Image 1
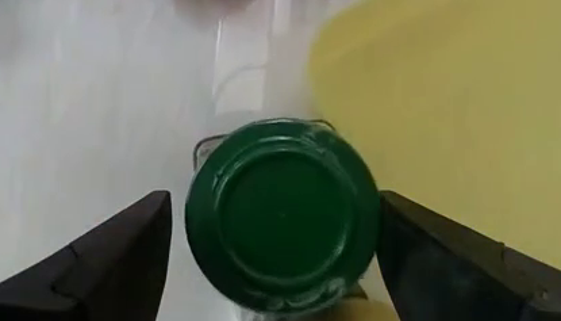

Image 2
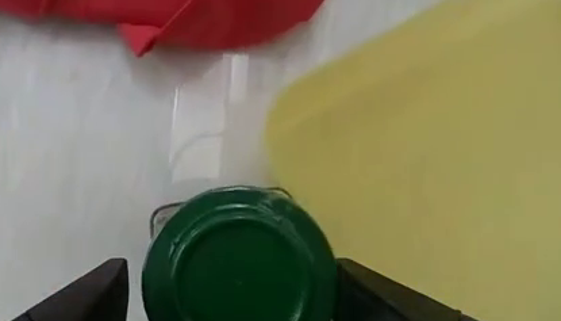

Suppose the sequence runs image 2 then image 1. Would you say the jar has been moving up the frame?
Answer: yes
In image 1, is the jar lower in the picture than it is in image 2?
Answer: no
